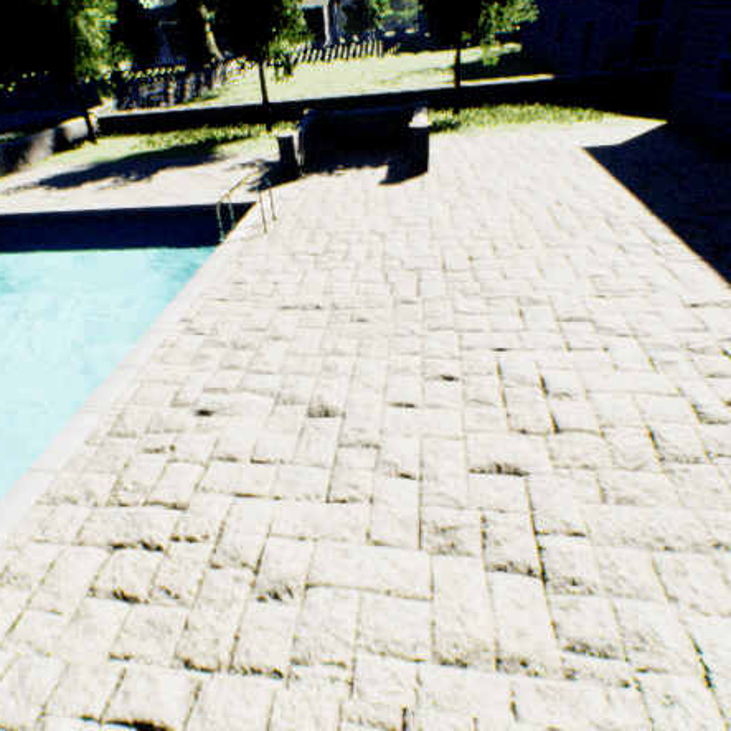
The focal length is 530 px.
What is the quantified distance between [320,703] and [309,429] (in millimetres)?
2354

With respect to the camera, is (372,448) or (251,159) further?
(251,159)

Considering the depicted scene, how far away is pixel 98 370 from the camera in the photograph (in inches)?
409

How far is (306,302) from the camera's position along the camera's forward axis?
7.23 metres

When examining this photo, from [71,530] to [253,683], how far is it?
2.03 meters

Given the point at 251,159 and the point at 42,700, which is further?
the point at 251,159

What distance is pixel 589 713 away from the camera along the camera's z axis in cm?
308

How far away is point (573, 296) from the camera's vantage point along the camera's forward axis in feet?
22.8

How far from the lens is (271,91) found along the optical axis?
1153 inches

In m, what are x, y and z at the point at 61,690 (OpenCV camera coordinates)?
(-1.87, 1.98, 3.20)

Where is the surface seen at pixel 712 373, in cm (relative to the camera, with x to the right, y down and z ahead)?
(336, 6, 549)

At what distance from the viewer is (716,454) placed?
4.61 m

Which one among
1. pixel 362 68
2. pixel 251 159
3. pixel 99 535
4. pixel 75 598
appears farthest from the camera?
pixel 362 68

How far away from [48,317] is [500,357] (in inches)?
473

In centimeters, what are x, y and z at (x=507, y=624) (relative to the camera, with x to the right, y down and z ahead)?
(87, 160, 349)

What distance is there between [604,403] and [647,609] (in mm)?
2073

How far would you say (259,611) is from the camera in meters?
3.59

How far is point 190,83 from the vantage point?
29.2 metres

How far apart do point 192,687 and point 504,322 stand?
4913mm

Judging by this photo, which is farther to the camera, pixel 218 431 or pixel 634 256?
pixel 634 256

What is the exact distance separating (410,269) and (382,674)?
5.73 m

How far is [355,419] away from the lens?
5151 mm

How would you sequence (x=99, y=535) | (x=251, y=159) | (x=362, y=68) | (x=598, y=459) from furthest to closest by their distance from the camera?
(x=362, y=68)
(x=251, y=159)
(x=598, y=459)
(x=99, y=535)
